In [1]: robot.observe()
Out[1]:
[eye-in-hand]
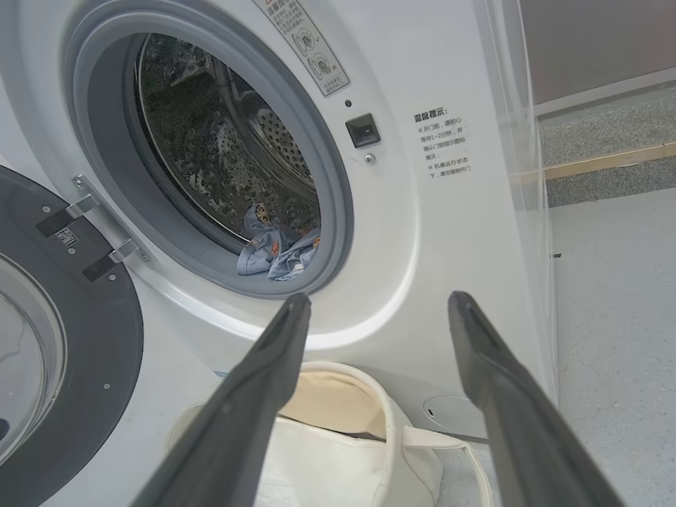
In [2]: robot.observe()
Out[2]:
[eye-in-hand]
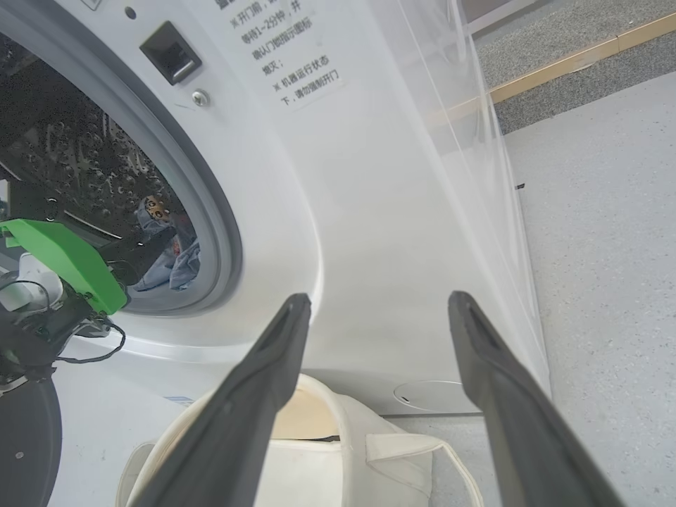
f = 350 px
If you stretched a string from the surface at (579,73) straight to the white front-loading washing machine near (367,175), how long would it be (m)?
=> 0.767 m
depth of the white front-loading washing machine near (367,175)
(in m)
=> 0.176 m
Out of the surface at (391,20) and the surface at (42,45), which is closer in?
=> the surface at (391,20)
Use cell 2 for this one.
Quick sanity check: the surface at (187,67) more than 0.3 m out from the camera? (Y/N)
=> N
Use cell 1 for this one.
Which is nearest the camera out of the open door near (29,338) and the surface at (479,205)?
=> the surface at (479,205)
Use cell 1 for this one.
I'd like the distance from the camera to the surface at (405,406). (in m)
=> 0.488 m
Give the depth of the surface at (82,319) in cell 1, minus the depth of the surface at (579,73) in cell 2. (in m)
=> -0.177 m
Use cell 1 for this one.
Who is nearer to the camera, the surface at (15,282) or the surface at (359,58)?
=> the surface at (359,58)
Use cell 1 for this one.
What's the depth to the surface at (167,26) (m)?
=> 0.280 m
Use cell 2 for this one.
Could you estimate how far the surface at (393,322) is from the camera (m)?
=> 0.281 m
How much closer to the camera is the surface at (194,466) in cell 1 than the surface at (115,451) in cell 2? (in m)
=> 0.819 m
